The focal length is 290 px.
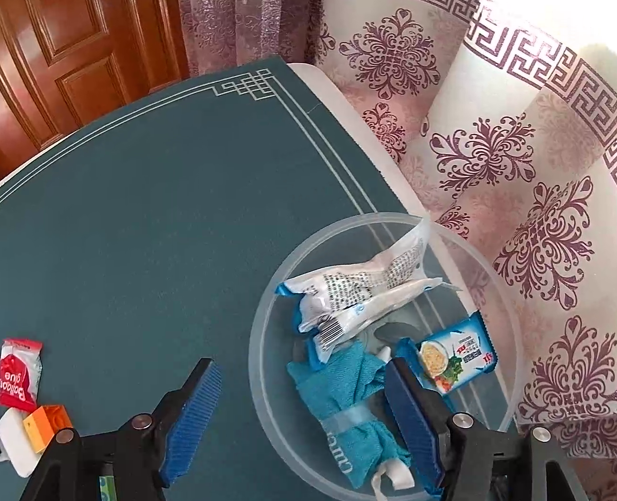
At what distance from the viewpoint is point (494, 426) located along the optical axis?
0.169 m

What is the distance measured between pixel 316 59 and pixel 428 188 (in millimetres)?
264

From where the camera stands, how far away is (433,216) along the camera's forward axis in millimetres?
302

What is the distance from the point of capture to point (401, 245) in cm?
19.8

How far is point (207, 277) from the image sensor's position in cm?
22.6

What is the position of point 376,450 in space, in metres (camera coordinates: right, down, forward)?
(0.042, 0.120, 0.143)

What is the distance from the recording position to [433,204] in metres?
0.286

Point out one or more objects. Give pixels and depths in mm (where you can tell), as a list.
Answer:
- orange block (47, 427)
- glue packet (19, 374)
- bowl (264, 341): 179 mm
- blue cloth (345, 403): 158 mm
- bench (136, 218): 244 mm
- swab pack (362, 291): 188 mm

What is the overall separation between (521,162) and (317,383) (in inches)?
11.23

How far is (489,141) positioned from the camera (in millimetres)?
201

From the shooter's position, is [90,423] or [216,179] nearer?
[90,423]

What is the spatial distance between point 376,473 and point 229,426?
11.0cm

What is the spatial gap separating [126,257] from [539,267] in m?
0.362

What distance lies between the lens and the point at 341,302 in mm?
180

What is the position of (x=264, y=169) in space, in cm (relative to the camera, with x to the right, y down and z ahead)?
(-4.2, -8.0, 27.7)

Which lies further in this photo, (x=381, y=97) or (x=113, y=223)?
(x=381, y=97)

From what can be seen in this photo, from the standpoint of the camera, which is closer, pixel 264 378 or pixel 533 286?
pixel 264 378

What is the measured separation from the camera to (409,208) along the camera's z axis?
0.915ft
